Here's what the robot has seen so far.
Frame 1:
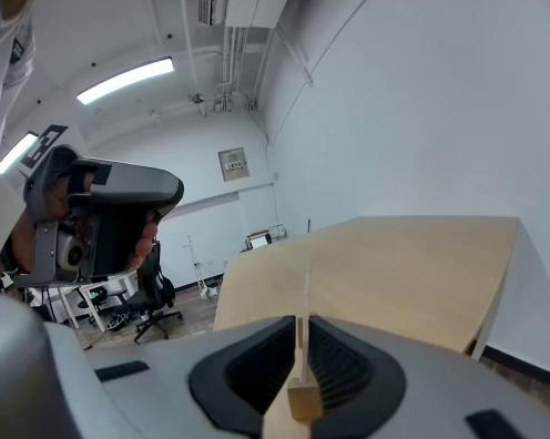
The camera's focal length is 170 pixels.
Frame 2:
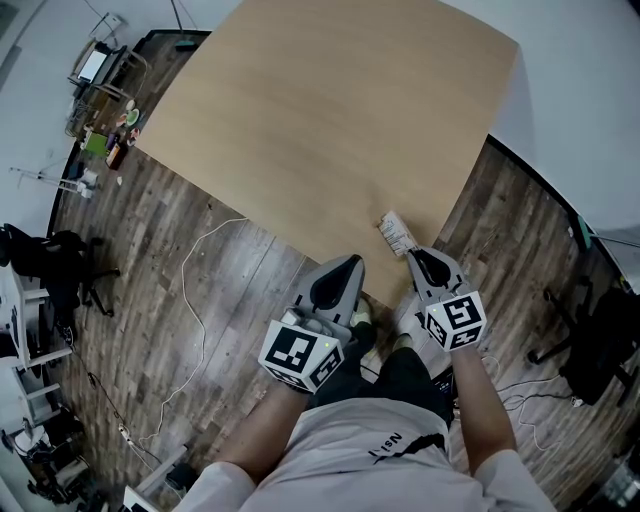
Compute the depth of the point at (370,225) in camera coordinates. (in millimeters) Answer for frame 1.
779 mm
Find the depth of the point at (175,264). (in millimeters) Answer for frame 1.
2797 mm
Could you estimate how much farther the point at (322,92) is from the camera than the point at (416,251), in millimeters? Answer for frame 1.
846 mm
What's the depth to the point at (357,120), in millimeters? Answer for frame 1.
950 mm
